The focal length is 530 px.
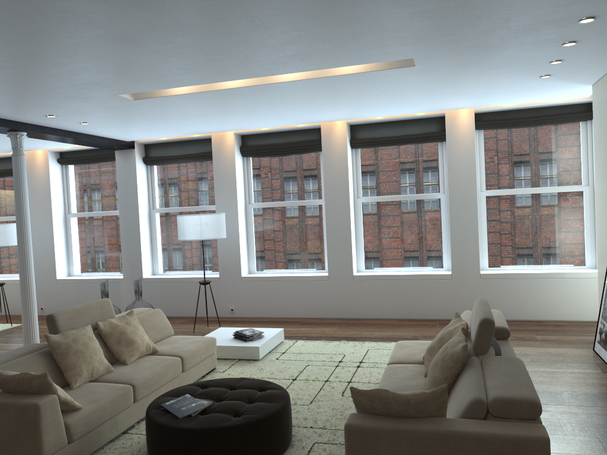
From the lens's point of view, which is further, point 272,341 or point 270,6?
point 272,341

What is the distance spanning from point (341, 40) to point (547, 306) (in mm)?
5172

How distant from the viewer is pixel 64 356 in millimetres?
4228

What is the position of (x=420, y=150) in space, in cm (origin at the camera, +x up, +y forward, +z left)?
(117, 803, -179)

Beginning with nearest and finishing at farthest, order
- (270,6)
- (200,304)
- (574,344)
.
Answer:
1. (270,6)
2. (574,344)
3. (200,304)

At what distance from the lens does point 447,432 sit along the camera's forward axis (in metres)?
2.62

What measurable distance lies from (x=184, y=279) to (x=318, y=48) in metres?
5.60

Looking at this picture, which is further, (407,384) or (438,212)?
(438,212)

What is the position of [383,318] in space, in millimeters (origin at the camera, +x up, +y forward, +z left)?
(-1376, 7947, -1214)

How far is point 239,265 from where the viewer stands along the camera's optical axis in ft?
28.0

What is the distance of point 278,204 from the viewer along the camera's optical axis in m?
8.65

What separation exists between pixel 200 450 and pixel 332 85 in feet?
12.2

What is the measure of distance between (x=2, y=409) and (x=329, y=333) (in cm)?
446

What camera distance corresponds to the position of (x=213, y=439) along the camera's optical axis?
3.36 metres

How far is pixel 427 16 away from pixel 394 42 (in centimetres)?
56

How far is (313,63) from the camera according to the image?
4.60 meters

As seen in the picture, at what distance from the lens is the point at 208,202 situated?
9.05 metres

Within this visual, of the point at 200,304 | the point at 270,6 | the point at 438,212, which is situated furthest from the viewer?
the point at 200,304

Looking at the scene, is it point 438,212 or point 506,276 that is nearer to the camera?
point 506,276

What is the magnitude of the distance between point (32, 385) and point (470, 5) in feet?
12.4

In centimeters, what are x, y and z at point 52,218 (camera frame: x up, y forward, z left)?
(16, 951, 454)

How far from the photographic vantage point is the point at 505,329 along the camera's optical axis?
13.9 feet

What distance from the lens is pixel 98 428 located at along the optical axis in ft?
12.6
